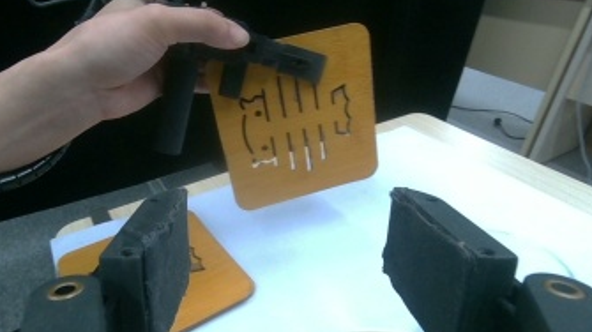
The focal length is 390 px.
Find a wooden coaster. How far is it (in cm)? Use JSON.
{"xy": [297, 124], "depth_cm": 33.8}
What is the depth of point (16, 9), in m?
0.95
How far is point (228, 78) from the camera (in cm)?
30.1
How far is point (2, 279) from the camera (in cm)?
122.7
